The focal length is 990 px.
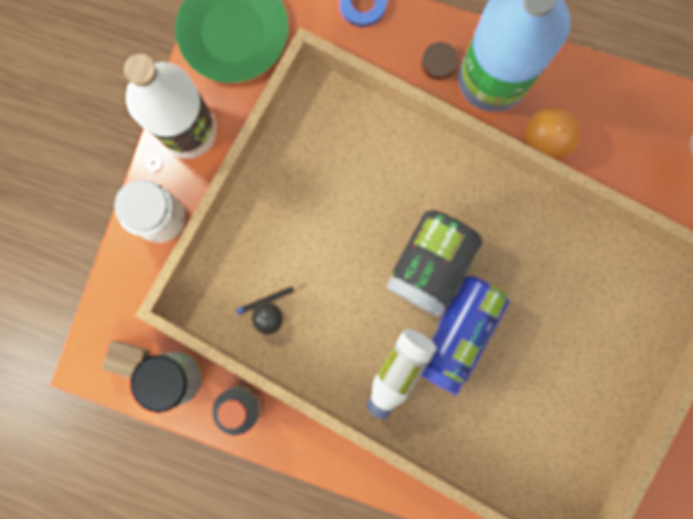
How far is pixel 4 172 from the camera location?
2.060 meters

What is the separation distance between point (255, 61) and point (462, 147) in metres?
0.285

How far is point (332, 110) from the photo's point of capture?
125.8 cm

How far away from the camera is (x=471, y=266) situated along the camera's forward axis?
1.244 metres

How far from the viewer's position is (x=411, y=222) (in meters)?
1.248

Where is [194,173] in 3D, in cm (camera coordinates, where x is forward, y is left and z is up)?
(125.6, 19.3, 10.9)

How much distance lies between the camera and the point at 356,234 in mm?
1247

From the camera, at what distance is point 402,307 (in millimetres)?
1241

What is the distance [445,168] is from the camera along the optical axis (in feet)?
4.110

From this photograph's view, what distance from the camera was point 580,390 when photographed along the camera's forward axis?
1.234 m

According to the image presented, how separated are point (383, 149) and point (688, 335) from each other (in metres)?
0.428

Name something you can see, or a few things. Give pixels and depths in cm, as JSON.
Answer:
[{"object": "cylinder", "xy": [439, 61], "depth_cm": 124.1}, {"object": "bottle", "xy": [238, 410], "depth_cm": 112.5}, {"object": "jar", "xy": [464, 333], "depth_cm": 117.7}]

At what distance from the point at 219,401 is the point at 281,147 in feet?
1.082

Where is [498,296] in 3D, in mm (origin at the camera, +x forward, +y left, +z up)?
(1183, -176, -42)
